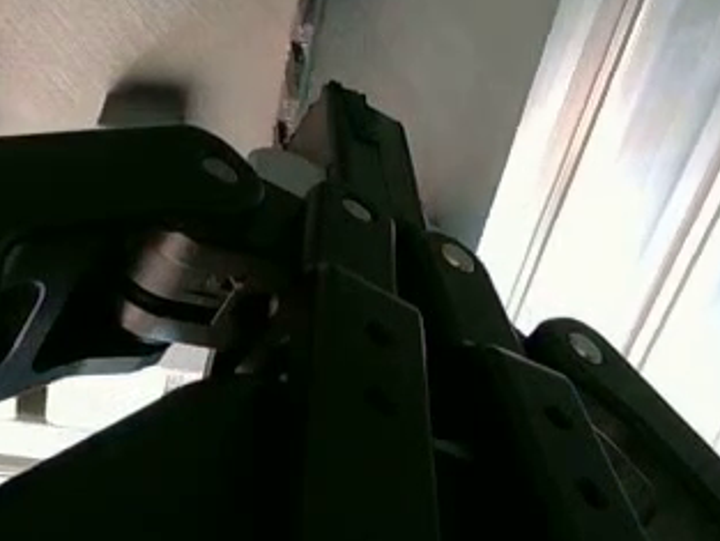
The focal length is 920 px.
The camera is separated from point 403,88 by 8 inches.
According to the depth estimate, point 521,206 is 9 inches from the camera.
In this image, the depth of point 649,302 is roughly 10 inches.
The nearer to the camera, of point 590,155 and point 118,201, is point 118,201.
